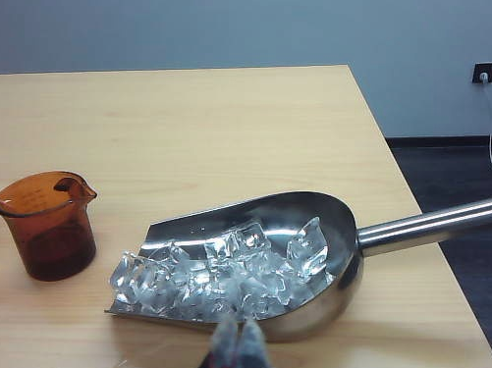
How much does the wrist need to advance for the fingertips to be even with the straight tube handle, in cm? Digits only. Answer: 15.3
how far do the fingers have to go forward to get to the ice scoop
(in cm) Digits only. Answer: 16.0
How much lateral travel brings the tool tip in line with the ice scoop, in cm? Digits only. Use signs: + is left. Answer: -0.9
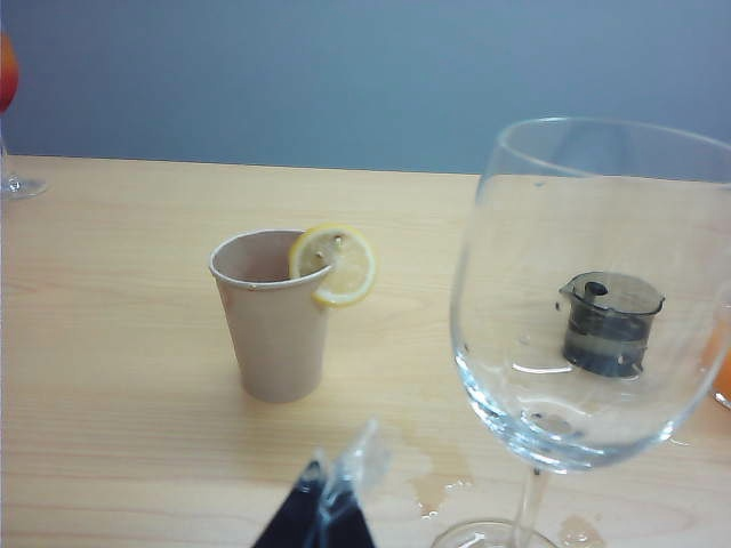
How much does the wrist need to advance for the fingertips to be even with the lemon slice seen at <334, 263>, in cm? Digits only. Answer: 19.8
